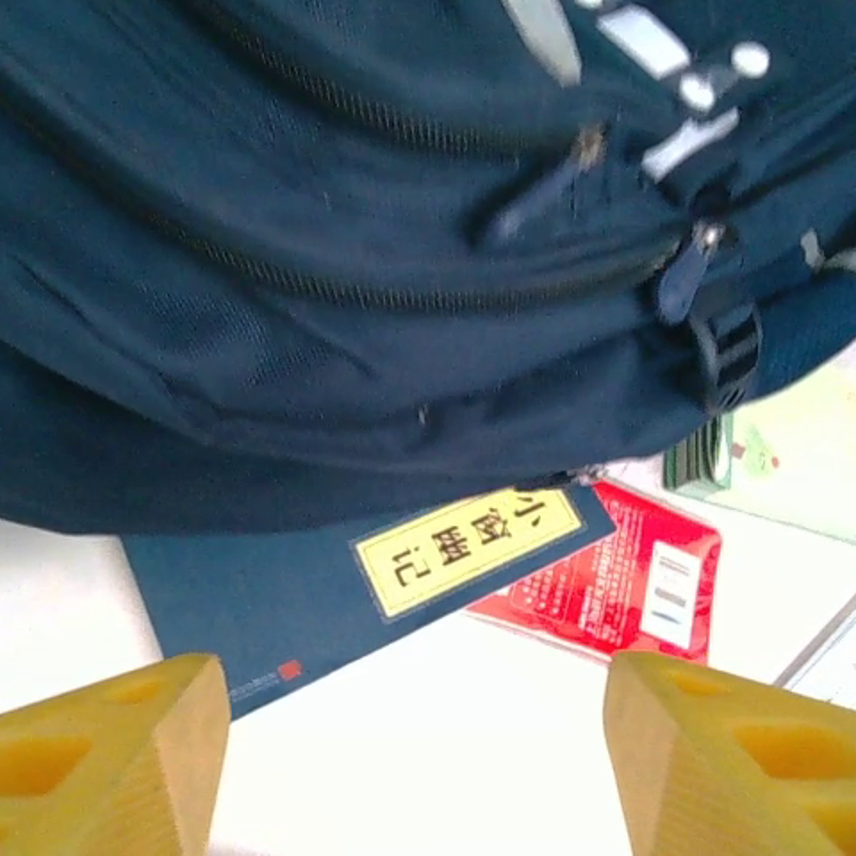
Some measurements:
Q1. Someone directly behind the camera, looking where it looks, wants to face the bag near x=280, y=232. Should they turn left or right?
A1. left

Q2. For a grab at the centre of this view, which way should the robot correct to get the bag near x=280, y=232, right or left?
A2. left

